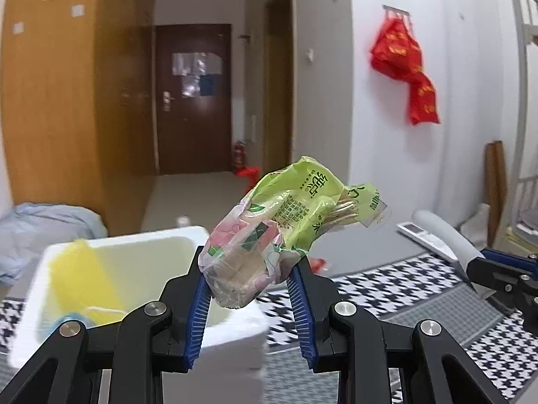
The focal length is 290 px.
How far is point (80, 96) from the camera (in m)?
1.18
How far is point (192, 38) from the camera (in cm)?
350.2
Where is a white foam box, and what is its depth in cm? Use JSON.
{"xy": [213, 392], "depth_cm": 16.6}
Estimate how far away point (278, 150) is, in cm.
294.3
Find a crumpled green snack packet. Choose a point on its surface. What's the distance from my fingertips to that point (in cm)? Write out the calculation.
Where the fingertips would meet: at (248, 253), depth ≈ 13.1 cm
Crumpled green snack packet: at (285, 228), depth ≈ 11.0 cm
Ahead = object depth − fingertip depth = 11.0 − 13.1 = -2.1 cm
Right of the fingertips ≈ 1.4 cm
Down from the fingertips ≈ -1.5 cm
Distance = √(ahead² + right² + down²) = √((-2.1)² + 1.4² + (-1.5)²) = 2.9 cm
